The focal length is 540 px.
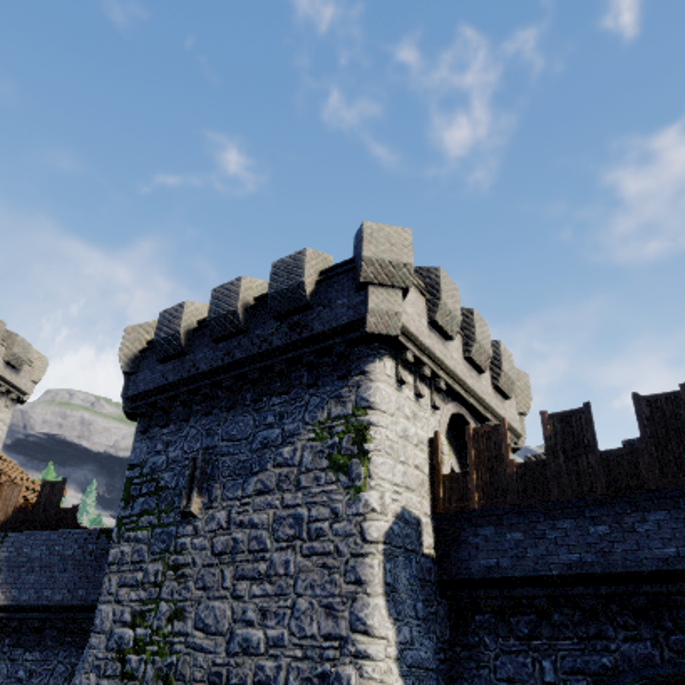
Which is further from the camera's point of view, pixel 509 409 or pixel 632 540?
pixel 509 409

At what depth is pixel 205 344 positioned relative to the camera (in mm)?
17210

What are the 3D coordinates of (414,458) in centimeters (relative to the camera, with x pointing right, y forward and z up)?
(187, 1353, -302)

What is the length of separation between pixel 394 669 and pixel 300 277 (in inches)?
386

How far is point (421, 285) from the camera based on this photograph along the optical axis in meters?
15.7

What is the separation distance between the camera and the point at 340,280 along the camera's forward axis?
14.8 metres

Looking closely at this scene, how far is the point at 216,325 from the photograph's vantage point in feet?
54.3

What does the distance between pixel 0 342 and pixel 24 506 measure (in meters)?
14.3

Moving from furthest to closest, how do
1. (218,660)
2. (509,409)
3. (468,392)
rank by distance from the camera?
(509,409)
(468,392)
(218,660)

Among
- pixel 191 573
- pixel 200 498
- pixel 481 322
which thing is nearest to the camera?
pixel 191 573

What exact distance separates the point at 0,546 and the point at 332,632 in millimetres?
15876

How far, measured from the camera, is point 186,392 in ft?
55.6

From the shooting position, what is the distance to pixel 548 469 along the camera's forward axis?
1222 cm

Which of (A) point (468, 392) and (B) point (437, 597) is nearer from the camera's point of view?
(B) point (437, 597)

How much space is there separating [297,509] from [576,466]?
6646 mm

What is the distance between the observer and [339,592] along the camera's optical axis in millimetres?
11182

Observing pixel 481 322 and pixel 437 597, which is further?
pixel 481 322

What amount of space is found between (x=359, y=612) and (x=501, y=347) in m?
11.5

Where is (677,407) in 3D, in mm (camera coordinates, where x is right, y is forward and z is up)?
(7268, 11281, -1454)

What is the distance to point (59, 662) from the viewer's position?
17627mm

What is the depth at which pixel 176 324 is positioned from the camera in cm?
1768

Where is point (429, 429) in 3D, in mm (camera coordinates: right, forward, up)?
(2455, 14737, -2488)

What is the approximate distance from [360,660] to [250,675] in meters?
2.95
